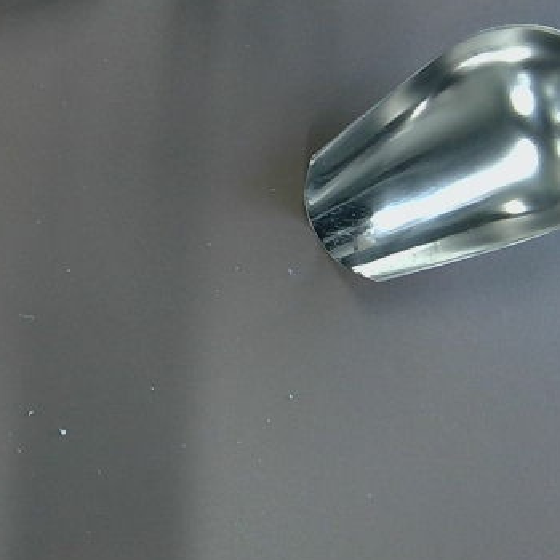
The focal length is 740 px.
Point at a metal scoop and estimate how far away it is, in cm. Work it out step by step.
Pixel: (472, 160)
Edges: (477, 34), (538, 236)
Apparent span = √((538 − 477)² + (236 − 34)²) = 211 px
True span ≈ 10.1 cm
Depth = focal length × true span / apparent span = 740 × 10.1 / 211 = 35.4 cm
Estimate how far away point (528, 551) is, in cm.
35.9
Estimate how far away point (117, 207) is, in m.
0.39
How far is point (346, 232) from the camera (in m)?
0.37
